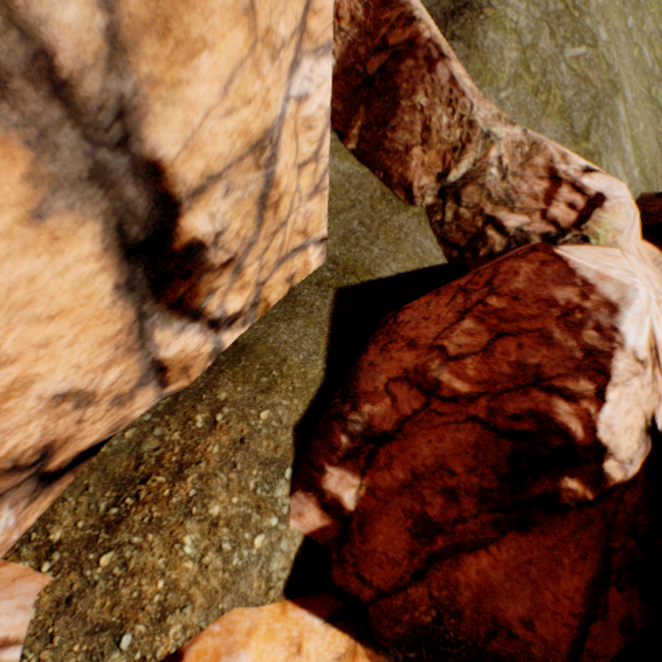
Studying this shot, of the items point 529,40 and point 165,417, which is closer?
point 165,417

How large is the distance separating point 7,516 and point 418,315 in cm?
741

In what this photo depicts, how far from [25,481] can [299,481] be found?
152 inches

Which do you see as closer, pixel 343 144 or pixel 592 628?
pixel 592 628

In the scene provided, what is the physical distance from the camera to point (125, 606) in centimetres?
608

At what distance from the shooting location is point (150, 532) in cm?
674

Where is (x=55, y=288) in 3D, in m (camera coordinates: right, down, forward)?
(-2.55, -0.37, 4.38)

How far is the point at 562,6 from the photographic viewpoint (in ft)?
52.6

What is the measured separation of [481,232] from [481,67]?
21.0ft

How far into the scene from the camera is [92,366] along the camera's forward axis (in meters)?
5.60

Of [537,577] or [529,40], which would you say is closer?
[537,577]

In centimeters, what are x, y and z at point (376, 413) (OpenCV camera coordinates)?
(83, 149, 767)

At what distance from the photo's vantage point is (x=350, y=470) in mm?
7323

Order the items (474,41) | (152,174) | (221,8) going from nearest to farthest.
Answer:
(221,8), (152,174), (474,41)

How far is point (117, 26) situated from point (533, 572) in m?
7.56

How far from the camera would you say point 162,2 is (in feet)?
12.1

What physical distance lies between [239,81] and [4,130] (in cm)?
243

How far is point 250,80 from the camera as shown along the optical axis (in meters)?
5.05

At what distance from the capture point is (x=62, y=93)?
342 cm

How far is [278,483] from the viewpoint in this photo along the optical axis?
24.4 feet

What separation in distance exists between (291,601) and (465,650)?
2.74 metres

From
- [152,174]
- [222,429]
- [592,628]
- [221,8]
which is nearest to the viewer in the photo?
[221,8]

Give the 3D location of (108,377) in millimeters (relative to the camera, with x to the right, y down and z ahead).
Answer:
(-2935, 658, 6073)
